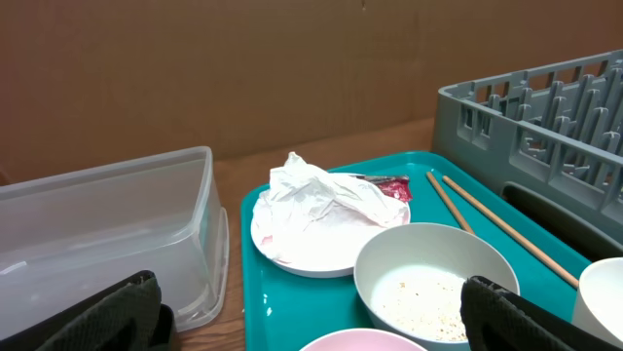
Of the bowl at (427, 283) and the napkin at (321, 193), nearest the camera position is the bowl.
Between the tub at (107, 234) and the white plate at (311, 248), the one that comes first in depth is the white plate.
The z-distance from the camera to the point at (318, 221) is 13.6 inches.
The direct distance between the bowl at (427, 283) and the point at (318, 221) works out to 4.9 inches.
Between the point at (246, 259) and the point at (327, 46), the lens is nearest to the point at (246, 259).
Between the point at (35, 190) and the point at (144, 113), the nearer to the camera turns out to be the point at (35, 190).
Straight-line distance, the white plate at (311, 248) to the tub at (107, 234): 11.0 inches.
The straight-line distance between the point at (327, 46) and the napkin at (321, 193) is 13.0 inches.
